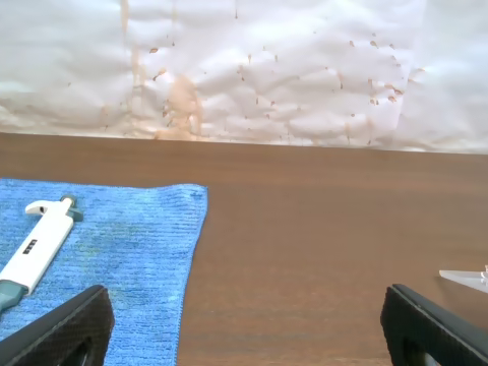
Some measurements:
Work out how far left or right the cloth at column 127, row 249 is from the claw. Answer in m.
Something like 0.132 meters to the left.

After a 0.1 meters push forward along its pointing axis, is the end effector still shy of the cloth? (Y/N)
Y.

